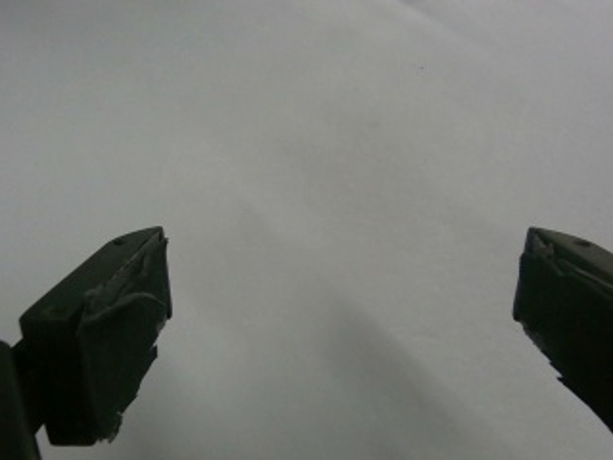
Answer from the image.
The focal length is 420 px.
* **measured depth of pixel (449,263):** 0.166m
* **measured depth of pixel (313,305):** 0.159m
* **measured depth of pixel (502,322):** 0.155m
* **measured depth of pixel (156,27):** 0.231m
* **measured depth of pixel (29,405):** 0.064m
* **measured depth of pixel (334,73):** 0.213m
